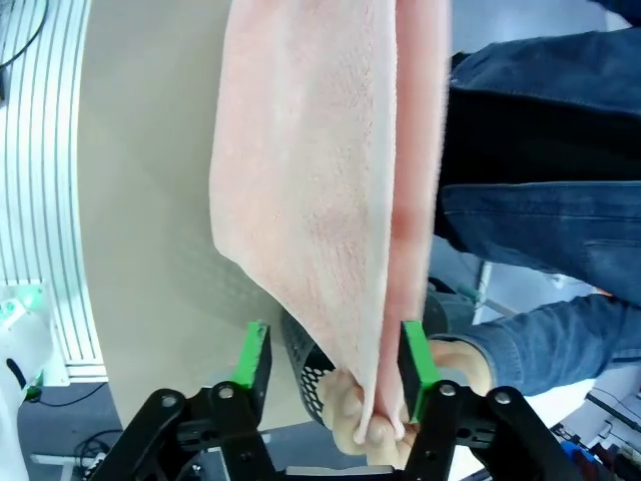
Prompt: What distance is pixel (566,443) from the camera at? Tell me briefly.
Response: From the lens, pixel (566,443) is about 186.9 cm away.

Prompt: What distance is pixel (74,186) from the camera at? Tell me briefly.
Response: From the lens, pixel (74,186) is about 56.5 cm away.

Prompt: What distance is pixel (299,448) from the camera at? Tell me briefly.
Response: From the lens, pixel (299,448) is about 183.2 cm away.

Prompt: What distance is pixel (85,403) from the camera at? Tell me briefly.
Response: From the lens, pixel (85,403) is about 138.3 cm away.

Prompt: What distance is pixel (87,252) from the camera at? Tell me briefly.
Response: From the lens, pixel (87,252) is about 47.7 cm away.

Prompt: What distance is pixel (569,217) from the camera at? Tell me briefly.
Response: From the lens, pixel (569,217) is about 40.6 cm away.

